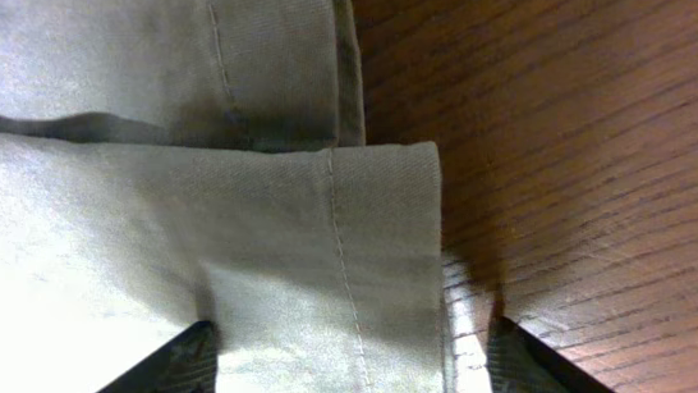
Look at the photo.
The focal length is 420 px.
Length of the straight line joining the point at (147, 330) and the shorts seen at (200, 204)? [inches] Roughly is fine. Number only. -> 2
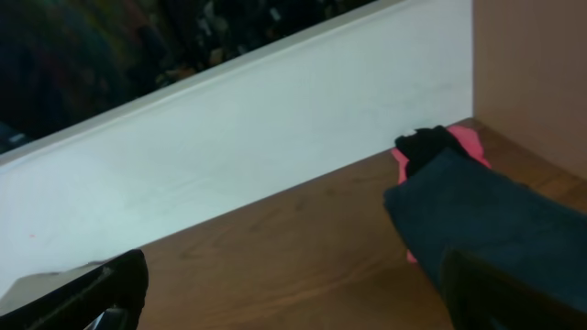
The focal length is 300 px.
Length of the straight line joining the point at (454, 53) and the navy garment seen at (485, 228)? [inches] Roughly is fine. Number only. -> 17
